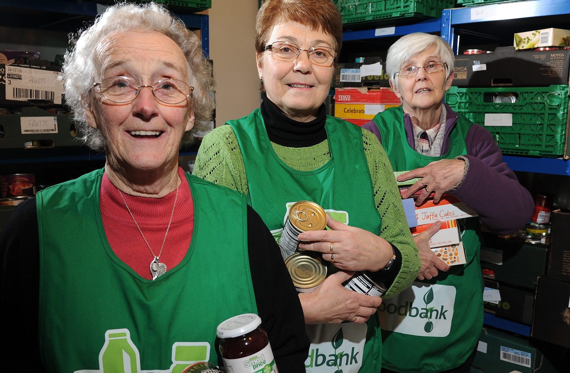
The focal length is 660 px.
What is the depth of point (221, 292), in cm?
95.2
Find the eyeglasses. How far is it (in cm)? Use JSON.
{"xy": [133, 88], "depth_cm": 94.5}
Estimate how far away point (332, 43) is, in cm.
122.8
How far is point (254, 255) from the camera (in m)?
0.988
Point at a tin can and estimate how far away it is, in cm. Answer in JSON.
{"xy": [301, 224], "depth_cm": 106.3}
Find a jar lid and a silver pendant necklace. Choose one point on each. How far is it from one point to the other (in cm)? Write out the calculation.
Jar lid: at (238, 326), depth ≈ 81.0 cm
Silver pendant necklace: at (155, 261), depth ≈ 95.0 cm
Gap across the image ≈ 14.4 cm
Depth gap = 95.0 - 81.0 = 14.0 cm
Distance = √(gap across the image² + depth gap²) = √(14.4² + 14.0²) = 20.1 cm
